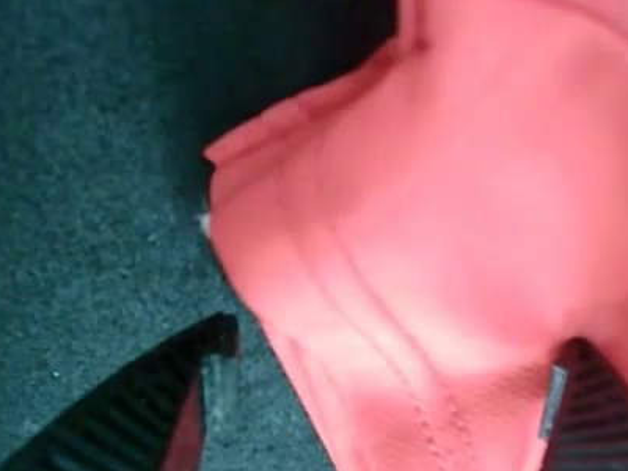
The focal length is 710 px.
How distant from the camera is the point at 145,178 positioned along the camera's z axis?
0.121 meters

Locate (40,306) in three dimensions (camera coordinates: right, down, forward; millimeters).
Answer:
(-57, 15, 145)

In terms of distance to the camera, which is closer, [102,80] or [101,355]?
[102,80]

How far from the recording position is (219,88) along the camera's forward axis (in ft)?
0.359

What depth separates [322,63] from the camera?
106mm

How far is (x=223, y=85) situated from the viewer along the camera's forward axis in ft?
0.358

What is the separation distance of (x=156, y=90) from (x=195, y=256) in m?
0.034

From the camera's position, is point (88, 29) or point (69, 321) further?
point (69, 321)

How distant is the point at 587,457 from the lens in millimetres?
95

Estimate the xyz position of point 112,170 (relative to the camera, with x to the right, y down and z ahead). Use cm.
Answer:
(-3.5, -1.1, 12.1)

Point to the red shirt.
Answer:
(545, 171)

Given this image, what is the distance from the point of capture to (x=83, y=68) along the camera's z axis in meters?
0.110

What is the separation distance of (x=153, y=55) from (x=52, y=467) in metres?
0.060

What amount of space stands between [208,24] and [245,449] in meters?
0.100

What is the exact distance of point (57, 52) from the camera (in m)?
0.108

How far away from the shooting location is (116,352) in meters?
0.150

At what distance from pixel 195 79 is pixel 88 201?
33mm
